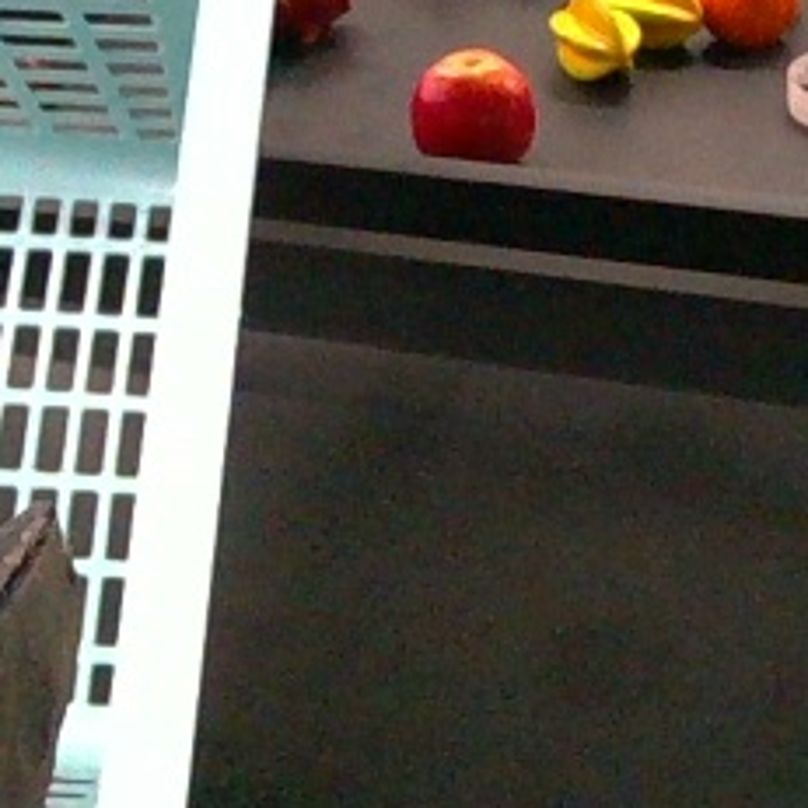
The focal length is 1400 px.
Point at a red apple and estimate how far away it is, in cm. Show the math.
Pixel: (473, 106)
Endpoints: (410, 104), (533, 104)
Size in pixels = 533 − 410 = 123 px
Real size ≈ 9.0 cm
Depth = focal length × real size / size in pixels = 1400 × 9.0 / 123 = 102.4 cm
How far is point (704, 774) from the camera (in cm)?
58.1
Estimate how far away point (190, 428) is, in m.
0.28
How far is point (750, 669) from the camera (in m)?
0.63
